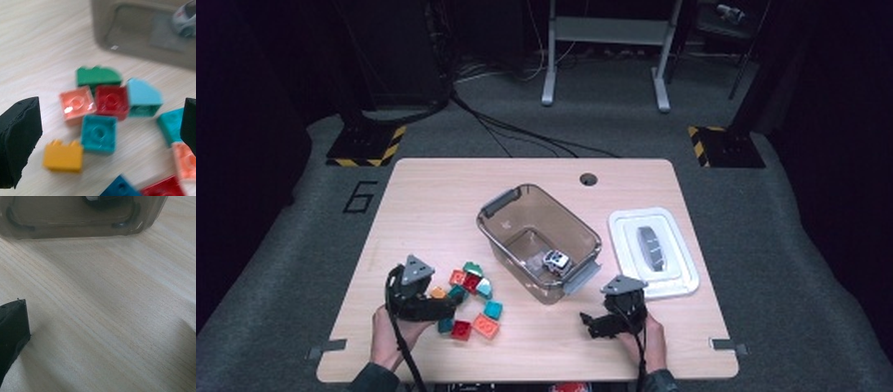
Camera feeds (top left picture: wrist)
From the camera's point of view, is the teal brick @ [99, 133] or the bin wall @ [166, 60] farther away?
Answer: The bin wall
The yellow brick @ [64, 155] vs the green brick @ [98, 77], which is nearer the lens?
Answer: The yellow brick
For this image, determine the depth of the red brick @ [112, 101].
Answer: 18.6 centimetres
Give me the depth of point [10, 121].
Answer: 7.2 centimetres
